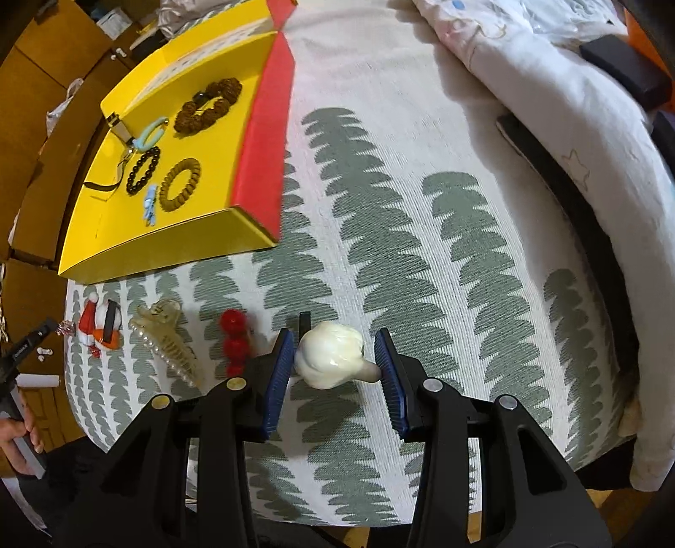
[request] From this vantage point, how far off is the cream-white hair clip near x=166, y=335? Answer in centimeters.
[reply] 17.9 centimeters
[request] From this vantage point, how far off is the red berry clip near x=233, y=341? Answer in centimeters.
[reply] 16.3 centimeters
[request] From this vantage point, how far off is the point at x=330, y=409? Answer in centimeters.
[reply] 15.4 centimeters
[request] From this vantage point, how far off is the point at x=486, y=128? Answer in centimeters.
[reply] 18.0 centimeters
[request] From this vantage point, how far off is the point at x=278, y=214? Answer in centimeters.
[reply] 17.6 centimeters
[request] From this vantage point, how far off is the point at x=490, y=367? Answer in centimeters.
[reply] 13.7 centimeters
